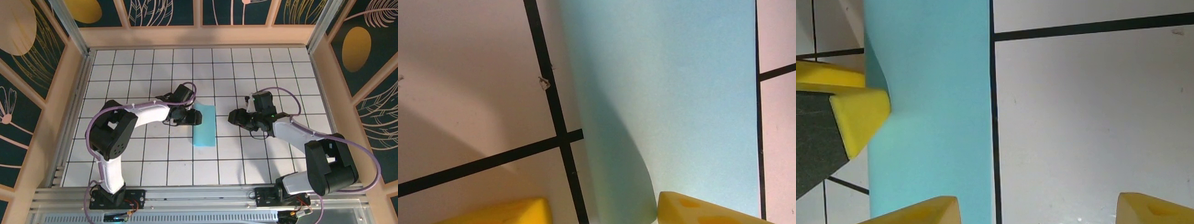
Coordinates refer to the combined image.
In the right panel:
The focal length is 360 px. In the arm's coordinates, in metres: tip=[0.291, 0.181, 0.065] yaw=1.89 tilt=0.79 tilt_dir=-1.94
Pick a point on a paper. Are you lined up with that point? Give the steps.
Paper: pixel (933, 85)
Spot straight below the gripper: (1125, 170)
Gap right in the image: about -0.112 m
Gap up in the image: about 0.033 m
Image right, in the arm's axes = (cos(yaw), sin(yaw)) = (cos(1.89), sin(1.89)) = (-0.314, 0.949)
Image up, in the arm's axes = (-sin(yaw), cos(yaw)) = (-0.949, -0.314)
Move = gap right * image right + gap up * image up = -0.112 * (-0.314, 0.949) + 0.033 * (-0.949, -0.314) = (0.004, -0.117) m
New position = tip + move = (0.291, 0.181) + (0.004, -0.117) = (0.295, 0.064) m
Length of the move = sqrt(0.004^2 + (-0.117)^2) = 0.117 m
Lined up (within 0.02 m)? 0.117 >= 0.02, so no
